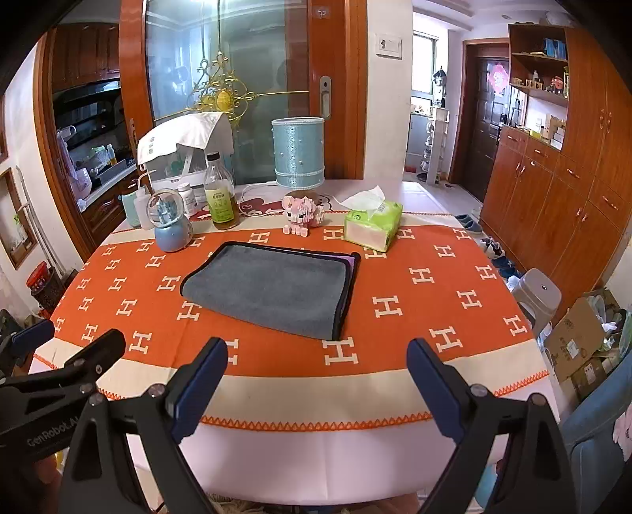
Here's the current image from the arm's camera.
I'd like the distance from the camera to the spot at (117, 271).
47.5 centimeters
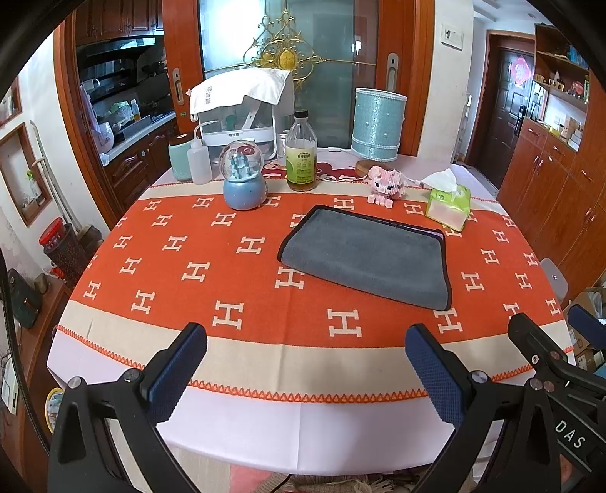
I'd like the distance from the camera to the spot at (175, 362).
7.8 centimeters
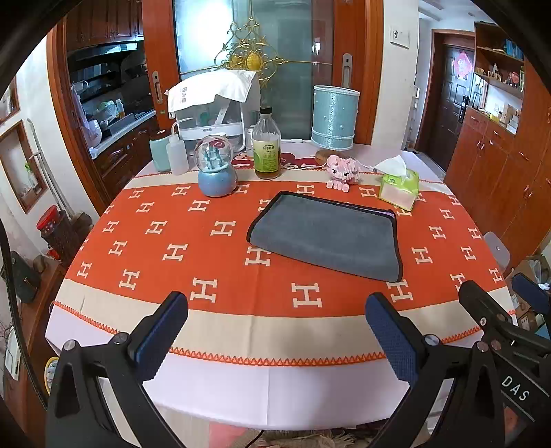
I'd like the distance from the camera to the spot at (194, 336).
28.2 centimeters
